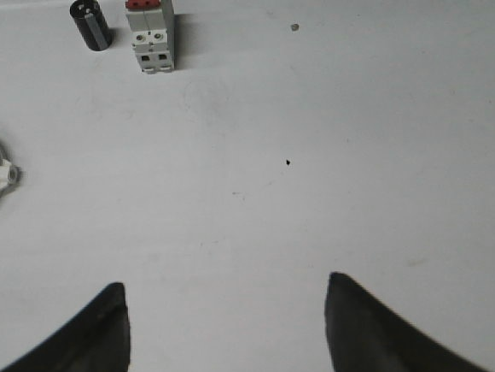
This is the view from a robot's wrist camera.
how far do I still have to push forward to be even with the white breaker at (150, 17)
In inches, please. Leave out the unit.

13.3

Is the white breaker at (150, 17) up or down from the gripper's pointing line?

up

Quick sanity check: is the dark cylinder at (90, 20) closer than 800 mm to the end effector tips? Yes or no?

Yes

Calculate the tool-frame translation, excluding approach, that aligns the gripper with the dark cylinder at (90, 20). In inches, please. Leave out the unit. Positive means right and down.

[-5.5, -3.4]

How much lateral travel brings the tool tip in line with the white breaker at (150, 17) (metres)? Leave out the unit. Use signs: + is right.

-0.074

